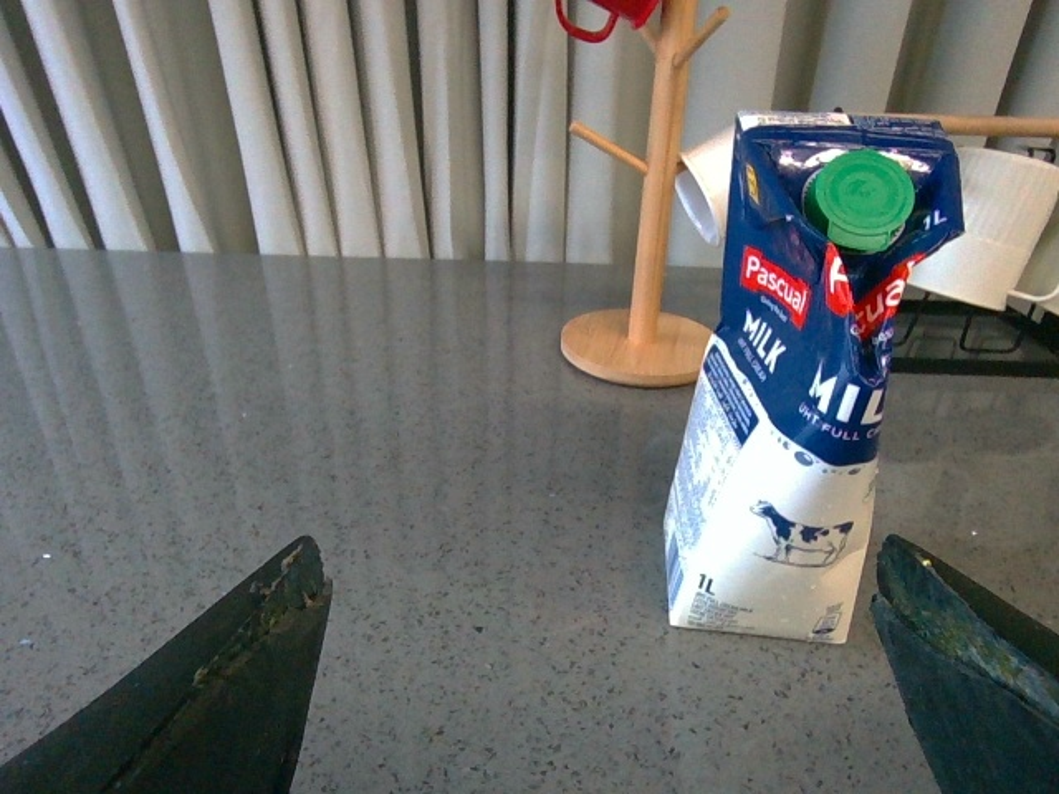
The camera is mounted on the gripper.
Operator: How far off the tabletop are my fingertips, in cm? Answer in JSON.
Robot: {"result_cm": 15.2}
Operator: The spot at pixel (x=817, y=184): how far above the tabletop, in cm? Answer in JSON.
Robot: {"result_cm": 18.4}
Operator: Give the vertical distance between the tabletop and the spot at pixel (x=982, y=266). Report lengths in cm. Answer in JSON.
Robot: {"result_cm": 9.6}
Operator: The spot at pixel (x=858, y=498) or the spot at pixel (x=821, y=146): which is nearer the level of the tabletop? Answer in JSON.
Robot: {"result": "spot at pixel (x=858, y=498)"}
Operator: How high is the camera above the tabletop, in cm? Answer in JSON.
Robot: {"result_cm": 22.0}
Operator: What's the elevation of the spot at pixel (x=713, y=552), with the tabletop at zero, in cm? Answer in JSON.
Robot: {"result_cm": 5.0}
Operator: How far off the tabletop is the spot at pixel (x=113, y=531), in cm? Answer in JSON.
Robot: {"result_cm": 0.0}
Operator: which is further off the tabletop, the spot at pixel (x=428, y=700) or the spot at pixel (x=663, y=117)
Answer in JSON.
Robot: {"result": "spot at pixel (x=663, y=117)"}
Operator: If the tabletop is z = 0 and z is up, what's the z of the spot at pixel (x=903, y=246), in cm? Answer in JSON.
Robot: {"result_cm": 17.1}
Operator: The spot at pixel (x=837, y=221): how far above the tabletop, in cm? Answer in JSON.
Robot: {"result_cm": 17.5}
